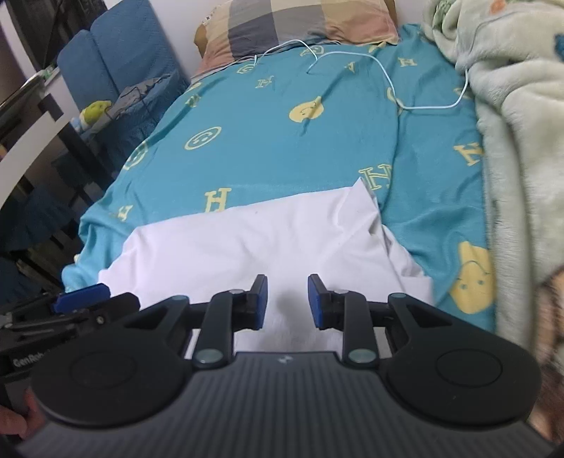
Q: Let me know the depth of point (116, 128). Roughly is fine.
A: It's 0.85 metres away.
Q: I'm checking: point (298, 291) further than 0.14 metres from the camera?
A: yes
Q: What is the distance between the camera and point (279, 143)? Roughly is fine.
A: That's 0.38 metres.
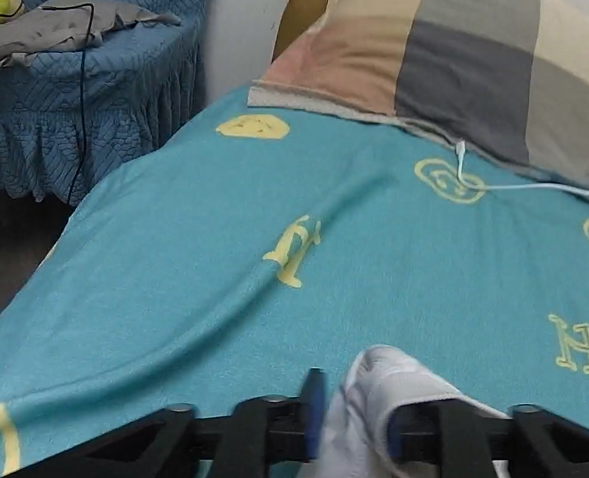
Q: Let me know the depth of point (289, 75). Roughly is fine.
A: It's 0.42 metres away.
Q: I'm checking: point (80, 21) further than 0.3 metres from the camera?
A: yes
Q: What is the distance between the camera and point (289, 145)? Roughly is fine.
A: That's 0.30 metres.
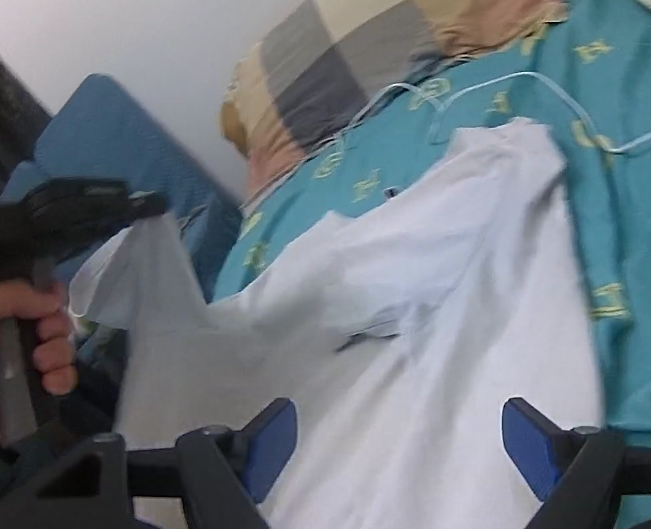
Q: Let me know the depth of point (373, 419). Roughly is fine.
A: It's 0.32 metres away.
Q: I'm checking: point (285, 127) further than 2 metres from the camera?
A: no
Q: What is the distance between the camera and point (612, 341)? Roughly is fine.
A: That's 0.25 metres.
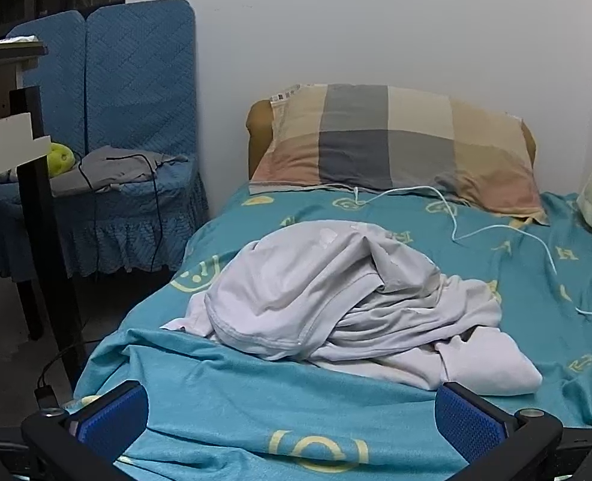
Q: Let me know the depth of point (208, 399). Roughly is fine.
A: It's 0.38 metres away.
Q: I'm checking: point (447, 90) further than 2.7 metres from the camera?
A: no
Q: What is the distance between the camera and point (394, 186)? Roughly is fine.
A: That's 1.01 metres.
